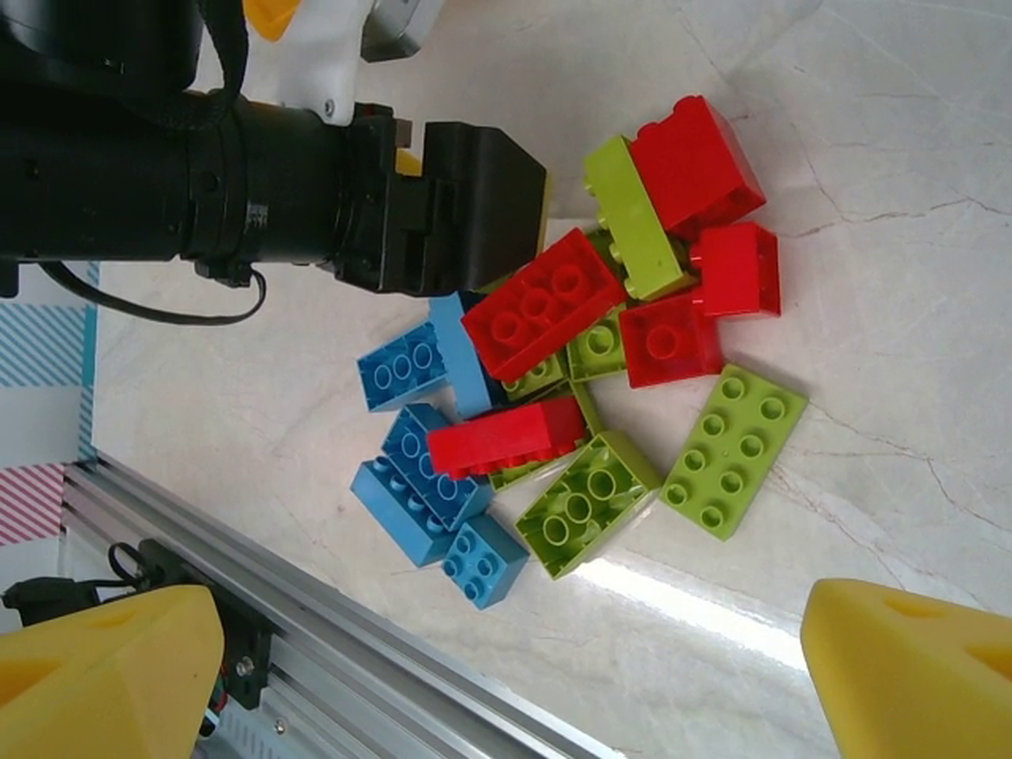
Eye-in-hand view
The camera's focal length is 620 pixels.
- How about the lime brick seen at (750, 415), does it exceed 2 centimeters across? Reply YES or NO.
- YES.
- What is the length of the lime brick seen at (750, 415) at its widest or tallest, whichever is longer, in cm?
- 6.2 centimeters.
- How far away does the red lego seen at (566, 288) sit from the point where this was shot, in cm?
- 25.5 centimeters.
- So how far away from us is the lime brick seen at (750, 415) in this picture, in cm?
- 23.6 centimeters.
